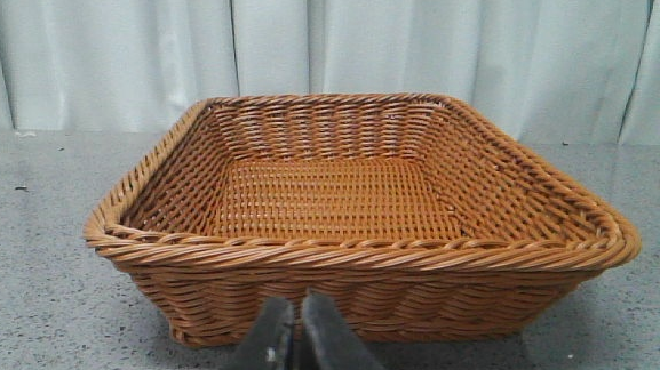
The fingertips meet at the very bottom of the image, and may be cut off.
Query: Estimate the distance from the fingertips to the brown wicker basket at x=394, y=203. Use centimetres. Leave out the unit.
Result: 31.6
